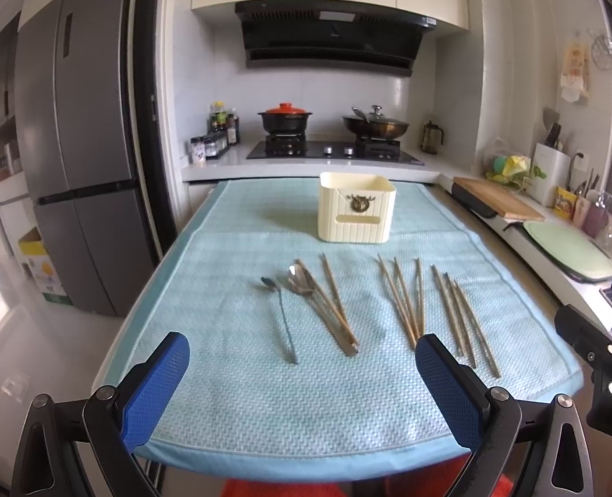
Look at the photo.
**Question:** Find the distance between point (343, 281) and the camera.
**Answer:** 19.1 inches.

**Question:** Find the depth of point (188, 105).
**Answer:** Looks like 37.6 inches.

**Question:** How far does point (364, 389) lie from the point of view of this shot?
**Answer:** Depth: 11.6 inches.

